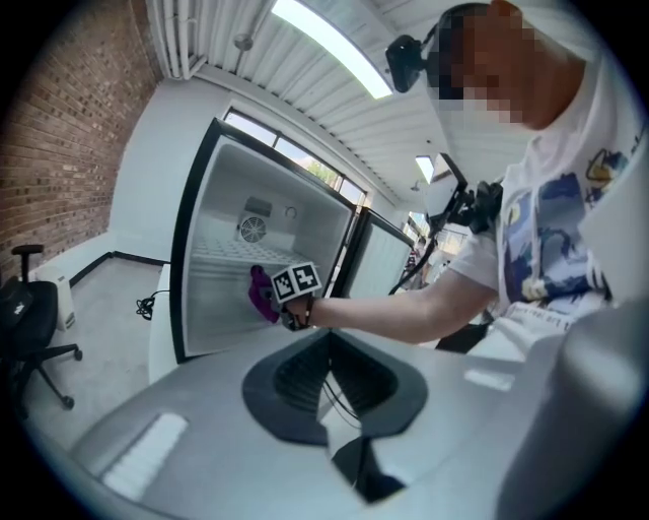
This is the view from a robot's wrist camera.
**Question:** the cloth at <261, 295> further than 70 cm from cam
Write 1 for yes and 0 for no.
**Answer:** 0

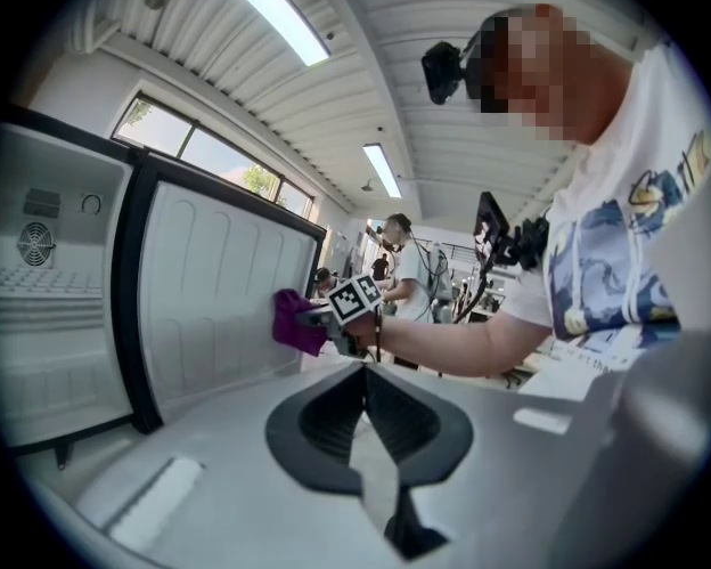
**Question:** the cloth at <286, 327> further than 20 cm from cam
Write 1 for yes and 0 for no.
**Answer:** 1

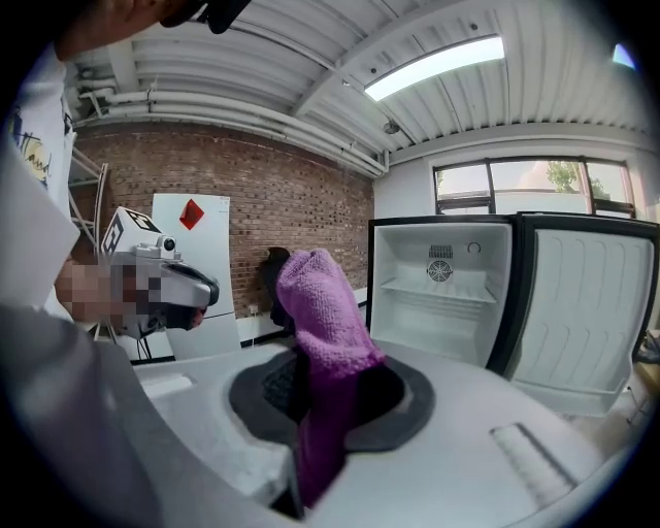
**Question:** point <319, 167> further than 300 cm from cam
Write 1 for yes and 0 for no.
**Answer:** 0

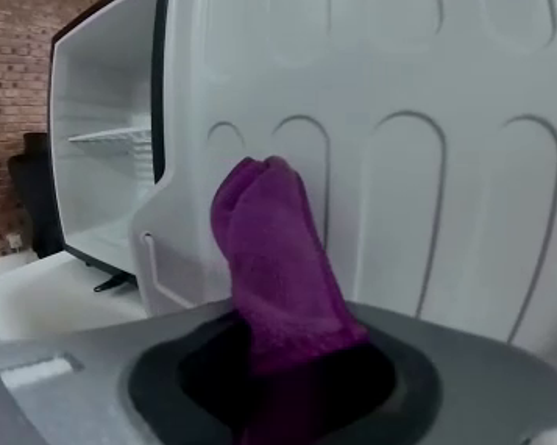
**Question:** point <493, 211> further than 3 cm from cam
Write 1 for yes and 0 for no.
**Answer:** 1

